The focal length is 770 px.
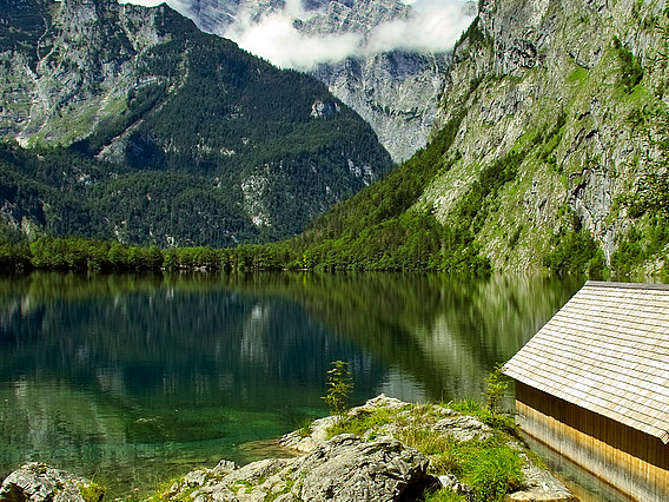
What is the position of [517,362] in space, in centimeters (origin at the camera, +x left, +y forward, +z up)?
(-746, 3086, -454)

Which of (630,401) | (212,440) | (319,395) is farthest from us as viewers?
(319,395)

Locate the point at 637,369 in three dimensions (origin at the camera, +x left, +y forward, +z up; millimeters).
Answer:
(-9155, 22781, -3580)

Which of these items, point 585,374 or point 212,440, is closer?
point 585,374

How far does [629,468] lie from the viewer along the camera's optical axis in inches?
869

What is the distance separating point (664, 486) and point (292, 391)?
99.7 feet

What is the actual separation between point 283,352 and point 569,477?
42.0 meters

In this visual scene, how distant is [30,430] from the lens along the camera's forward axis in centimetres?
3735

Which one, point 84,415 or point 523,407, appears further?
point 84,415

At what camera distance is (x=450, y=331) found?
74.0 m

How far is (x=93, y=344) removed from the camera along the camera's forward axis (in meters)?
71.0

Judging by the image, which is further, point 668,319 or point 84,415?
point 84,415

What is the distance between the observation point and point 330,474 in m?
18.4

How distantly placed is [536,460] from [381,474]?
10.9 metres

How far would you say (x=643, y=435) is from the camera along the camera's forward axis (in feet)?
69.7

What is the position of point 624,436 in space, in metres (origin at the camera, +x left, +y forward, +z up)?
(-8.67, 22.50, -5.54)

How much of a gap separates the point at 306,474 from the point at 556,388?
1100 centimetres

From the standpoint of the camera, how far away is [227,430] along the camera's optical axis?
3749 cm

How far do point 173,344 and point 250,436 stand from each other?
3849 cm

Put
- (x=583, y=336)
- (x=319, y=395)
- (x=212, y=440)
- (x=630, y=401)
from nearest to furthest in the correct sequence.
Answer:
(x=630, y=401)
(x=583, y=336)
(x=212, y=440)
(x=319, y=395)

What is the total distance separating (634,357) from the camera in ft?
77.1

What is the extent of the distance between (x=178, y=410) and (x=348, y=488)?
26.9 metres

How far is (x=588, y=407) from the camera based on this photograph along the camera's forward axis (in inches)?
930
